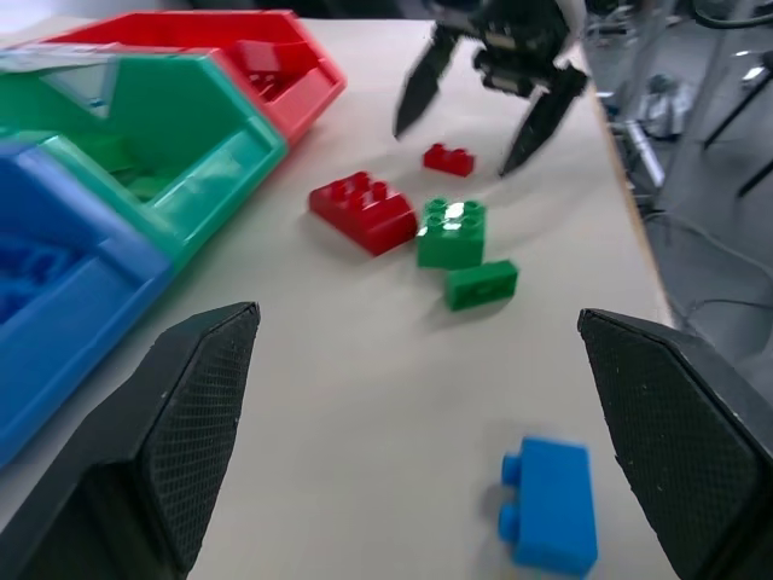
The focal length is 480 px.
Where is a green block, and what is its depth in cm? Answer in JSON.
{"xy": [452, 230], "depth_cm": 22.9}
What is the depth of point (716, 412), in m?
0.06
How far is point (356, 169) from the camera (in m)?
0.32
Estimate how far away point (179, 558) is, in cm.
6.3
